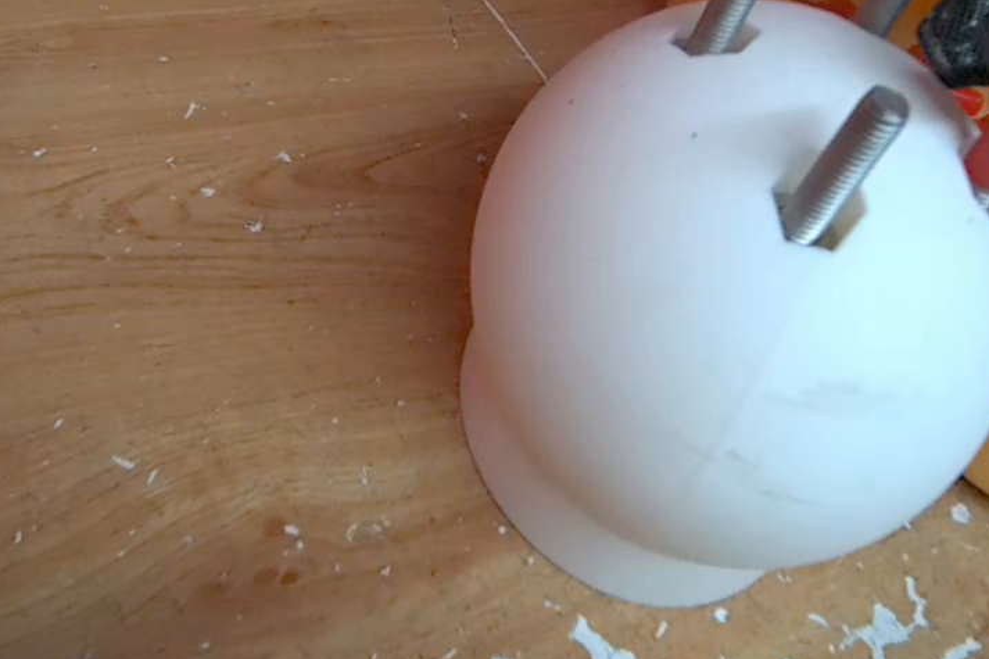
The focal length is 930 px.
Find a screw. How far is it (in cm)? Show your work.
Position in the image: (842, 165)
Opposite edges: (788, 238), (897, 93)
Size in the image = sqrt((897 - 788)^2 + (238 - 93)^2) = 181 px
Real size: about 2.8 cm
Depth = focal length * real size / size in the image = 930 * 2.8 / 181 = 14.4 cm
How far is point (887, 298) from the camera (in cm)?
15.8
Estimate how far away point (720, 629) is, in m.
0.226
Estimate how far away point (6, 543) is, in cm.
19.9
